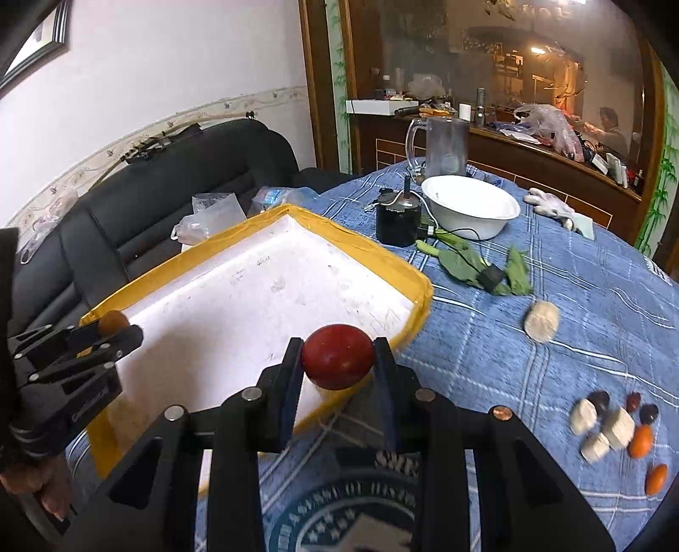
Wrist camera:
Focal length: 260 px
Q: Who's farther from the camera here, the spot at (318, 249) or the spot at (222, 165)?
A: the spot at (222, 165)
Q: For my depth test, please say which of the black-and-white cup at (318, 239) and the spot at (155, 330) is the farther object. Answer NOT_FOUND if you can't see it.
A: NOT_FOUND
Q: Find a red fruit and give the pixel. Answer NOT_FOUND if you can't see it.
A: (338, 357)
